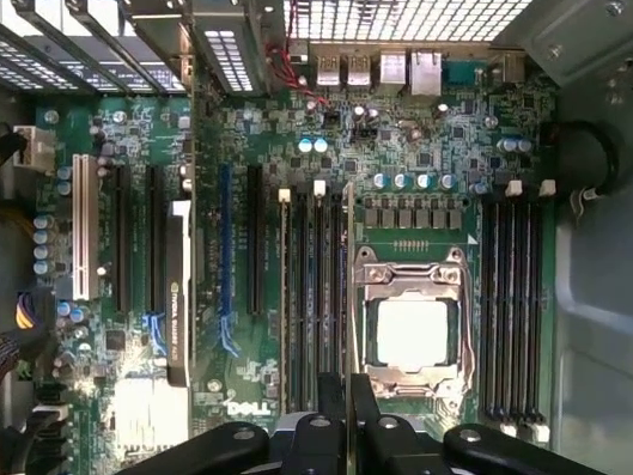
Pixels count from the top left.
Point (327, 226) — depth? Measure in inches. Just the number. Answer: 11.3
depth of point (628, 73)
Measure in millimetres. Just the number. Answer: 216
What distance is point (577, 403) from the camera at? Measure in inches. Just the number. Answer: 10.7
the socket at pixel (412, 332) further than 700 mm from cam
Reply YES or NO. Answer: NO
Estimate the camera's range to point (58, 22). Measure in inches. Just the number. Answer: 7.5
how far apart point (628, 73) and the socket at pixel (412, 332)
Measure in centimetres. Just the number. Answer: 17.2
